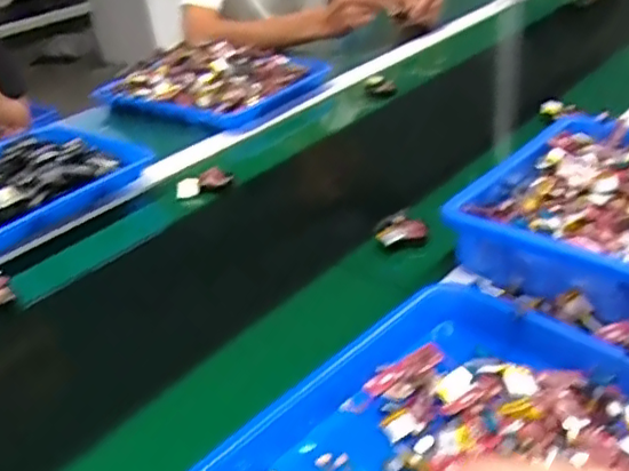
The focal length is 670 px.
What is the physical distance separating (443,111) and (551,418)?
3.282 ft

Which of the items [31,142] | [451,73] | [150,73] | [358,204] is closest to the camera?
[31,142]

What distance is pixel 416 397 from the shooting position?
444mm

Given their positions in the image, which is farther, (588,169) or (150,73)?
(150,73)

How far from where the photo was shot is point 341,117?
1628mm

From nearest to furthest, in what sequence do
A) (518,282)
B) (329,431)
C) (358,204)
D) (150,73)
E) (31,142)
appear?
1. (329,431)
2. (518,282)
3. (31,142)
4. (150,73)
5. (358,204)

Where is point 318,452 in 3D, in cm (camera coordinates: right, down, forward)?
(0.3, 13.8, 42.5)

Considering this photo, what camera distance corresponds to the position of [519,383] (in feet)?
1.392

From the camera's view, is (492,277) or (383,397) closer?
(383,397)

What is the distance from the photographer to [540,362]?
47.4cm

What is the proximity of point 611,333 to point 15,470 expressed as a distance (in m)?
0.930

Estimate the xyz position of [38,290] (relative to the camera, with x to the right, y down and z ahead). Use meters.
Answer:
(-0.327, 0.066, 0.792)

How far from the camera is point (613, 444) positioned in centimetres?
37.6

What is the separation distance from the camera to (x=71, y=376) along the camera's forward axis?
1.017 metres

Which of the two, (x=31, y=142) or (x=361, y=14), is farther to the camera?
(x=361, y=14)

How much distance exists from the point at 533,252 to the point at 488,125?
0.926 metres

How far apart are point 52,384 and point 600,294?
2.703ft

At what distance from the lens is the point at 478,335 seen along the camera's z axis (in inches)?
19.54

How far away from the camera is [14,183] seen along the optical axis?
71.9 cm

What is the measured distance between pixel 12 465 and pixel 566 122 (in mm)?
936

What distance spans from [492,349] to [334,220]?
3.442ft

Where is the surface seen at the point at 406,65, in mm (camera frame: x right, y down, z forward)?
(167, -309, 1215)

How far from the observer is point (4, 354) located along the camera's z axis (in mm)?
989
